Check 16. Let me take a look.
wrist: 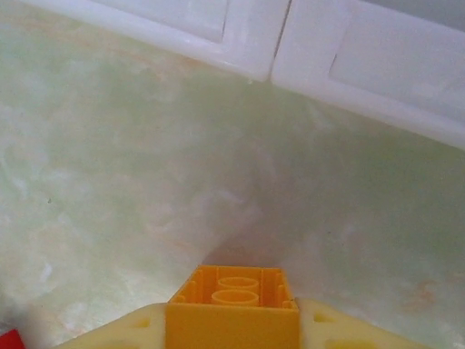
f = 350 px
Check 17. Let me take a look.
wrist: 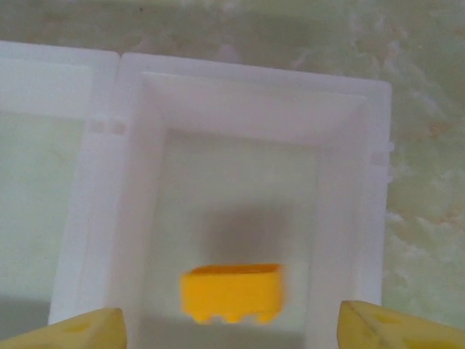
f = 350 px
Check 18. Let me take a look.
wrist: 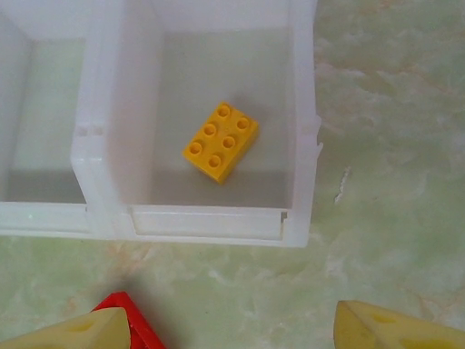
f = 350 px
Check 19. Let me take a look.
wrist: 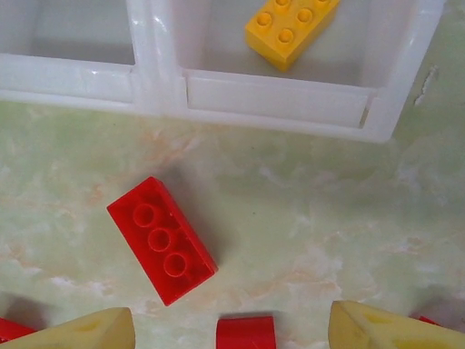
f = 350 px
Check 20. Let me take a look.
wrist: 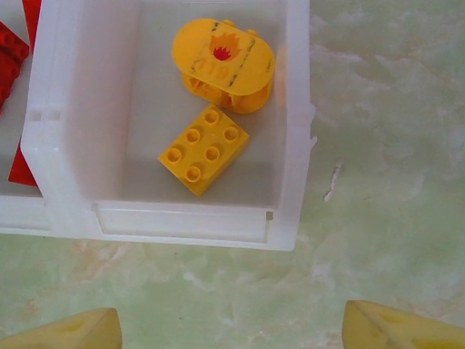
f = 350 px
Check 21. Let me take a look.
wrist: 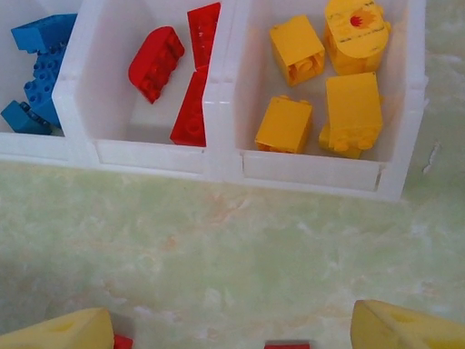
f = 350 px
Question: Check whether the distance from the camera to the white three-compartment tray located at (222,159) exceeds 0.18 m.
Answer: yes

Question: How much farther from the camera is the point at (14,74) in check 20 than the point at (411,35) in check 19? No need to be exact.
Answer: 0.10 m

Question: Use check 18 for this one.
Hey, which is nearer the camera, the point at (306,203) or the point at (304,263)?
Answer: the point at (306,203)

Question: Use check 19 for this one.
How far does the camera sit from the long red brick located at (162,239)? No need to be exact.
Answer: about 0.19 m

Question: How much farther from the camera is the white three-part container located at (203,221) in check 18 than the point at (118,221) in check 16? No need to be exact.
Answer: 0.07 m

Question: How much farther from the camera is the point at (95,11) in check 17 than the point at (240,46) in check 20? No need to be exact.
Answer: 0.04 m

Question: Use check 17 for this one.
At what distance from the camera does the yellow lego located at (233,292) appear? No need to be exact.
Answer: about 0.17 m

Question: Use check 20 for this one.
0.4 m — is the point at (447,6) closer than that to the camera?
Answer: yes

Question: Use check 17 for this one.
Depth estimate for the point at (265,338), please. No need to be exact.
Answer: about 0.21 m

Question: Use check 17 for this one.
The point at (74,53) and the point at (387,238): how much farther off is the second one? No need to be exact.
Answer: about 0.07 m

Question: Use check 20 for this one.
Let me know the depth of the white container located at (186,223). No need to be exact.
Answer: about 0.19 m

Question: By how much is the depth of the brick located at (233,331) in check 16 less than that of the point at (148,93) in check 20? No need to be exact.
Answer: 0.17 m

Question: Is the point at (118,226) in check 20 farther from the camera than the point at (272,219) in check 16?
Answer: yes

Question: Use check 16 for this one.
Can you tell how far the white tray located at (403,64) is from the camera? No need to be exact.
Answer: about 0.09 m

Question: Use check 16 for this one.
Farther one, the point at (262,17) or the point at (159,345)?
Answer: the point at (262,17)

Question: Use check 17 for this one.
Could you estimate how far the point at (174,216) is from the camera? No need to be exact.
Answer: about 0.22 m

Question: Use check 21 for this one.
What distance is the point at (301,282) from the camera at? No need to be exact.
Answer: about 0.26 m

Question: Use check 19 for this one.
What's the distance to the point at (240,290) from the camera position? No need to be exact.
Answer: about 0.20 m

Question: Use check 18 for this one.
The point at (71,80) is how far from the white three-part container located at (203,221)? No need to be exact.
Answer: about 0.18 m

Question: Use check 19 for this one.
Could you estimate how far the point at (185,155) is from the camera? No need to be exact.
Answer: about 0.22 m

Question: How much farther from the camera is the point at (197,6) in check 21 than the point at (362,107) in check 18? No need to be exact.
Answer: 0.07 m

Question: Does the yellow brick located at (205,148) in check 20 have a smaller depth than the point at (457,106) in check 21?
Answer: yes

